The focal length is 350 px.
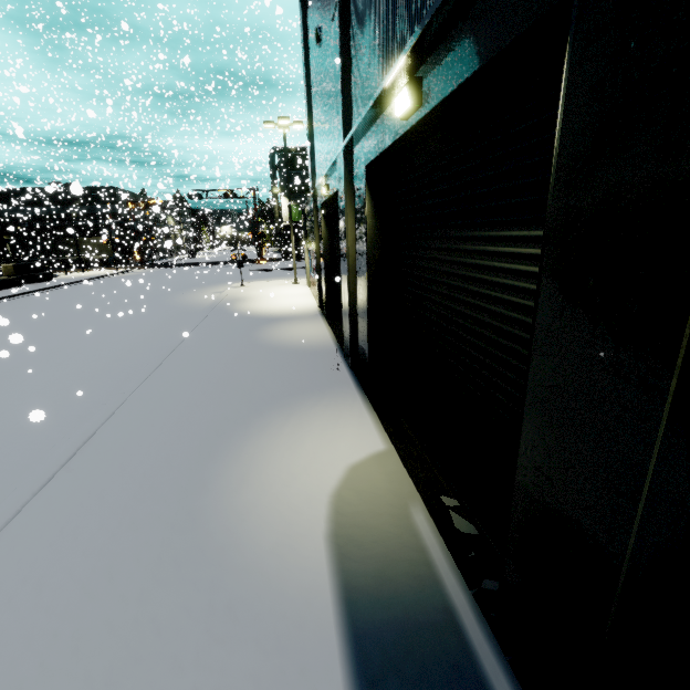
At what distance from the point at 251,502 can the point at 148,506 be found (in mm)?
1296

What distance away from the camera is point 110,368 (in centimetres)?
1026

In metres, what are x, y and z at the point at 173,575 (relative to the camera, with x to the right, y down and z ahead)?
(-1.72, 2.31, 3.51)

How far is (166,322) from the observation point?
1590 centimetres

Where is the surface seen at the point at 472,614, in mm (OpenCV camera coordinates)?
(1106, 2343, 3061)

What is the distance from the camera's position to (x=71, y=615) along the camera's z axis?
124 inches

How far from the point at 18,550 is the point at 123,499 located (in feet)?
3.42

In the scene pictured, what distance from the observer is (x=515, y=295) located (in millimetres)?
3060

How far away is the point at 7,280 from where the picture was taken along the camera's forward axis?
28.4 metres

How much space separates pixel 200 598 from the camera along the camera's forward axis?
326cm

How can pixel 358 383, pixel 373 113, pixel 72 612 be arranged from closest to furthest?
pixel 72 612 → pixel 373 113 → pixel 358 383

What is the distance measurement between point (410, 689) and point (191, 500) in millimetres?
3184

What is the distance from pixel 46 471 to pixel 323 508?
13.7ft

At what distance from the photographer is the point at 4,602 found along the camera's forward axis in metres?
3.30

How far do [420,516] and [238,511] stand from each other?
2197 millimetres

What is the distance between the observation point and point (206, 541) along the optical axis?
3.89m

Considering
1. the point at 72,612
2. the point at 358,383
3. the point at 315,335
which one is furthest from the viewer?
the point at 315,335

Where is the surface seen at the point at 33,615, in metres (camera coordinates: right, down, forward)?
(-2.82, 2.45, 3.17)

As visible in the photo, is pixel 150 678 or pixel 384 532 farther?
pixel 384 532

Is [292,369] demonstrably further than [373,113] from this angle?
Yes

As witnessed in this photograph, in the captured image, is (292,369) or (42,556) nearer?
(42,556)

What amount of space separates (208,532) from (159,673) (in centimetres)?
138

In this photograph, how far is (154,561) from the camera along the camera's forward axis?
367 cm
